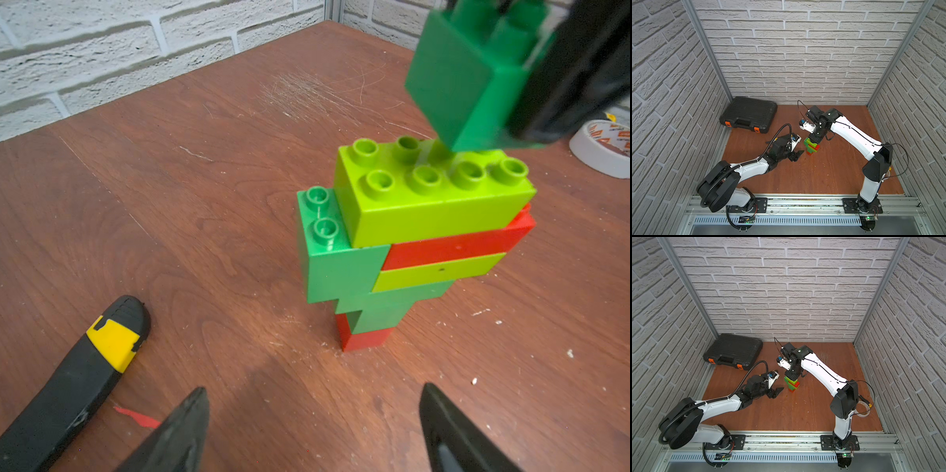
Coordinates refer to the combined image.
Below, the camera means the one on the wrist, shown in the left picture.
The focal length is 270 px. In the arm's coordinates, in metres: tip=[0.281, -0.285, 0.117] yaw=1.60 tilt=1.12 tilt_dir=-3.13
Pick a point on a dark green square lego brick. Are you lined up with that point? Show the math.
Dark green square lego brick: pixel (465, 78)
Spot straight below the gripper: (312, 425)
Gap right in the image: about 0.032 m
Gap up in the image: about 0.049 m
Image right, in the arm's axes = (cos(yaw), sin(yaw)) = (cos(1.60), sin(1.60)) = (-0.029, 1.000)
Image up, in the arm's axes = (-sin(yaw), cos(yaw)) = (-1.000, -0.029)
Move = gap right * image right + gap up * image up = 0.032 * (-0.029, 1.000) + 0.049 * (-1.000, -0.029) = (-0.050, 0.031) m
New position = tip + move = (0.281, -0.285) + (-0.050, 0.031) = (0.231, -0.254) m
Length of the move = sqrt((-0.050)^2 + 0.031^2) = 0.059 m
Lined up (within 0.02 m)? 0.059 >= 0.02, so no
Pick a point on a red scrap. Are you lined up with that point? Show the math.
Red scrap: pixel (137, 417)
Spot straight below the gripper: (312, 425)
Gap right in the image: about -0.118 m
Gap up in the image: about 0.003 m
Image right, in the arm's axes = (cos(yaw), sin(yaw)) = (cos(1.60), sin(1.60)) = (-0.029, 1.000)
Image up, in the arm's axes = (-sin(yaw), cos(yaw)) = (-1.000, -0.029)
Move = gap right * image right + gap up * image up = -0.118 * (-0.029, 1.000) + 0.003 * (-1.000, -0.029) = (0.000, -0.118) m
New position = tip + move = (0.281, -0.285) + (0.000, -0.118) = (0.281, -0.403) m
Length of the move = sqrt(0.000^2 + (-0.118)^2) = 0.118 m
Lined up (within 0.02 m)? 0.118 >= 0.02, so no
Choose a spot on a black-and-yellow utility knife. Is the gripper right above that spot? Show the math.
Black-and-yellow utility knife: pixel (79, 375)
Spot straight below the gripper: (312, 425)
Gap right in the image: about -0.154 m
Gap up in the image: about 0.024 m
Image right, in the arm's axes = (cos(yaw), sin(yaw)) = (cos(1.60), sin(1.60)) = (-0.029, 1.000)
Image up, in the arm's axes = (-sin(yaw), cos(yaw)) = (-1.000, -0.029)
Move = gap right * image right + gap up * image up = -0.154 * (-0.029, 1.000) + 0.024 * (-1.000, -0.029) = (-0.020, -0.155) m
New position = tip + move = (0.281, -0.285) + (-0.020, -0.155) = (0.261, -0.440) m
Length of the move = sqrt((-0.020)^2 + (-0.155)^2) = 0.156 m
Lined up (within 0.02 m)? 0.156 >= 0.02, so no
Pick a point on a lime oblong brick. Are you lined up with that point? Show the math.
Lime oblong brick: pixel (431, 196)
Spot straight below the gripper: (312, 425)
Gap right in the image: about 0.033 m
Gap up in the image: about 0.041 m
Image right, in the arm's axes = (cos(yaw), sin(yaw)) = (cos(1.60), sin(1.60)) = (-0.029, 1.000)
Image up, in the arm's axes = (-sin(yaw), cos(yaw)) = (-1.000, -0.029)
Move = gap right * image right + gap up * image up = 0.033 * (-0.029, 1.000) + 0.041 * (-1.000, -0.029) = (-0.042, 0.032) m
New position = tip + move = (0.281, -0.285) + (-0.042, 0.032) = (0.239, -0.253) m
Length of the move = sqrt((-0.042)^2 + 0.032^2) = 0.053 m
Lined up (within 0.02 m)? 0.053 >= 0.02, so no
